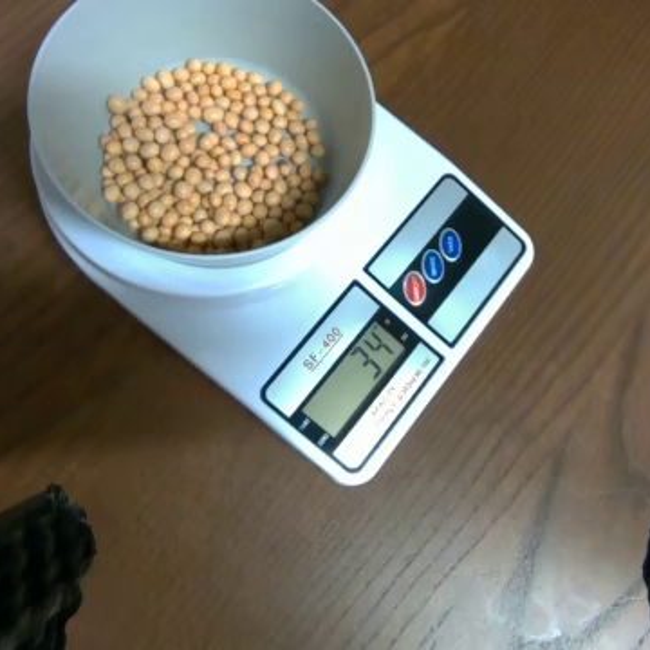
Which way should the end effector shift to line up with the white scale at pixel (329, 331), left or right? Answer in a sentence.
To line up with the white scale at pixel (329, 331), the gripper must shift left.
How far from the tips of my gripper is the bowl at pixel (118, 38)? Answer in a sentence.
The gap from the gripper tips to the bowl at pixel (118, 38) is around 8.7 in.
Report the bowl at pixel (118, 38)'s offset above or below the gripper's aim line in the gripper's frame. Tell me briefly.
It's 2.9 in up.
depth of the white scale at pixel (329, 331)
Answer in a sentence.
Along the camera's viewing axis, the white scale at pixel (329, 331) is 10.3 in out.
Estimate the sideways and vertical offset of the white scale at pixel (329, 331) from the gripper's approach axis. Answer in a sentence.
It's 0.8 in to the left and 1.8 in down in the gripper's frame.
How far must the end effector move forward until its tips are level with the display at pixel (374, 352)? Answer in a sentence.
Looking down the gripper's axis, the fingertips are behind the display at pixel (374, 352) by 6.4 in.
